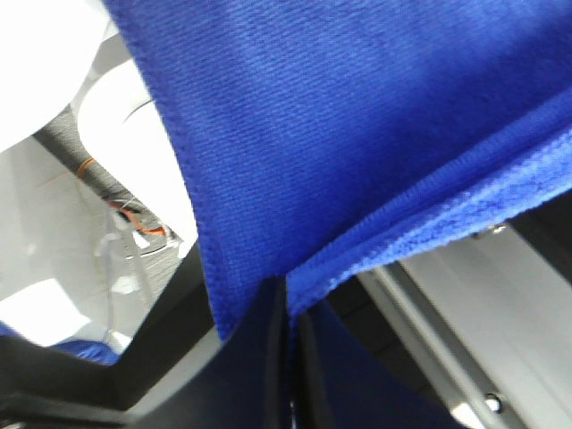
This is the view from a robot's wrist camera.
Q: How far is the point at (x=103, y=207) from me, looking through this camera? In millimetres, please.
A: 1118 mm.
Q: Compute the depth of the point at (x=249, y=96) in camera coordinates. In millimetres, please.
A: 123 mm.
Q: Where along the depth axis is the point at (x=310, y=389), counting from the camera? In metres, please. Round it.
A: 0.07 m.
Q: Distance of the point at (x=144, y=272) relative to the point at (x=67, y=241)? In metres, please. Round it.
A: 0.37 m.
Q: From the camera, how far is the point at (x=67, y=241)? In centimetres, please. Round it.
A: 87 cm.
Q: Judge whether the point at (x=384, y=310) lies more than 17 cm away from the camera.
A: Yes.
